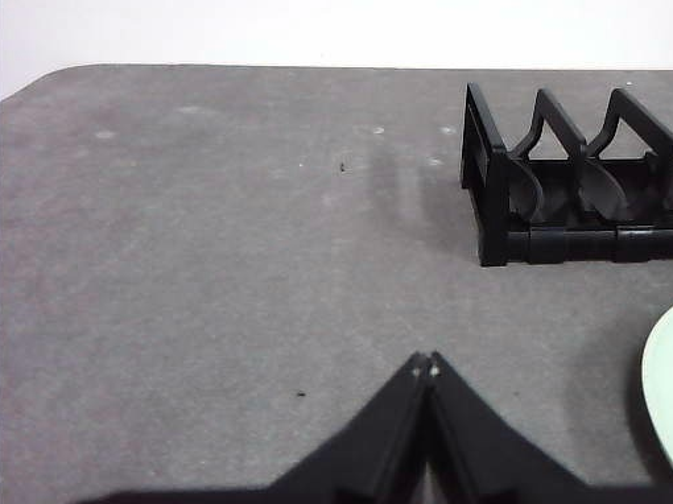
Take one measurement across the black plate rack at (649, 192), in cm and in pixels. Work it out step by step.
Actual size ≈ 9.5 cm
Opposite edges: (649, 111), (649, 259)
Apparent size = 259 − 111 = 148 px
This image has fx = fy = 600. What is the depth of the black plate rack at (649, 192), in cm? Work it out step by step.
Distance = focal length × actual size / apparent size = 600 × 9.5 / 148 = 38.5 cm
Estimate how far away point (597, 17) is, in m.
0.705
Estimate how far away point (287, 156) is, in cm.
49.5
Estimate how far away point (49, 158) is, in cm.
47.5
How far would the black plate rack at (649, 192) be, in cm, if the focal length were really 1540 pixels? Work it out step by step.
Distance = focal length × actual size / apparent size = 1540 × 9.5 / 148 = 98.9 cm
